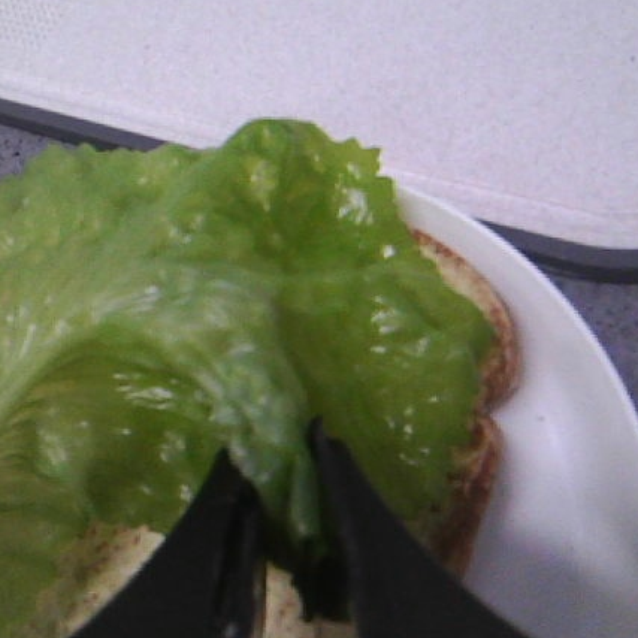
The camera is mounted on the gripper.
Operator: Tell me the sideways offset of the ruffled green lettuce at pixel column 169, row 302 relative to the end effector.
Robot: Left by 2.0 cm
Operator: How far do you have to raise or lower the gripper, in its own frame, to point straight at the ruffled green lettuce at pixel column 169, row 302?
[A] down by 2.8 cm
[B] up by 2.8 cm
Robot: [B]
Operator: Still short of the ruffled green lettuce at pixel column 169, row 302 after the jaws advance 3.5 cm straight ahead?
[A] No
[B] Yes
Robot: [A]
